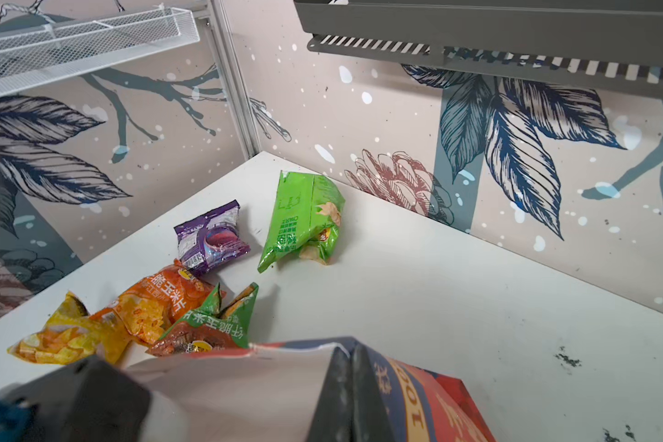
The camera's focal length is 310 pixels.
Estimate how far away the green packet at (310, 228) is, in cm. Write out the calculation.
True size ≈ 12.8 cm
Edges: (271, 218), (338, 235)
Apparent size = √((338 - 271)² + (235 - 218)²) = 69 px
Depth = focal length · true size / apparent size = 310 · 12.8 / 69 = 57.5 cm
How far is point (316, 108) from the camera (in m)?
0.703
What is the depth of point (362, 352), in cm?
8.7
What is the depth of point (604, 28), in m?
0.227
